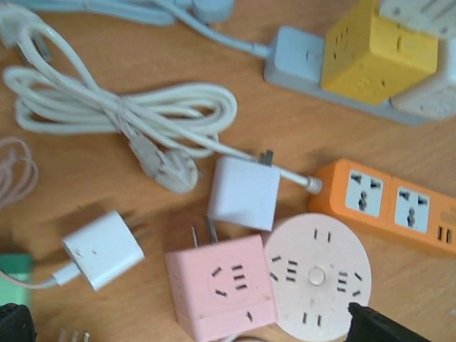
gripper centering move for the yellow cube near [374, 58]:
133 mm to the right, then 62 mm up
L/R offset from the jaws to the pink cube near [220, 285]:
21 mm to the right
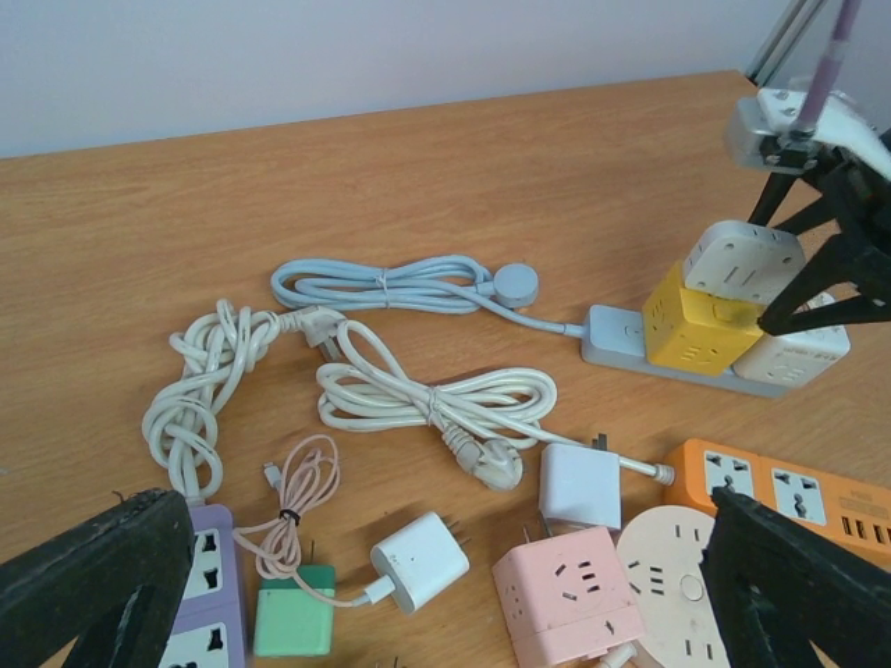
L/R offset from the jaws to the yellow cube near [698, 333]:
175 mm to the right
